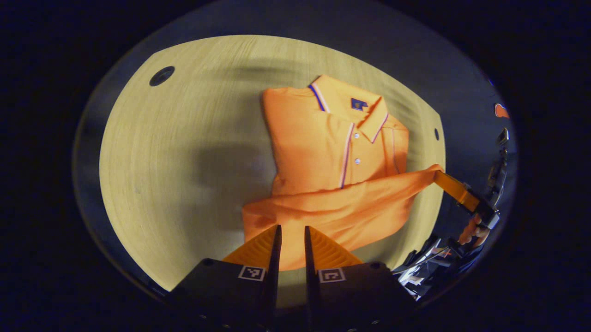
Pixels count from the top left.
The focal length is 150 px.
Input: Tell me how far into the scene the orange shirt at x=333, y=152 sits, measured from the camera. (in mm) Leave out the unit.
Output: 212
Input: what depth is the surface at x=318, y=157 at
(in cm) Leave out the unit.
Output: 20.5
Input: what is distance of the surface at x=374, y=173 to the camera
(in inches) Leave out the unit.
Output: 9.6
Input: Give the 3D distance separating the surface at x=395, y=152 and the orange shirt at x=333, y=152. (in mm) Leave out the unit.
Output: 158
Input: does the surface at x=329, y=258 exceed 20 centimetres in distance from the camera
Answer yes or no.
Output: No
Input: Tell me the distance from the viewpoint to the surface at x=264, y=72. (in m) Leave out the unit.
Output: 0.185
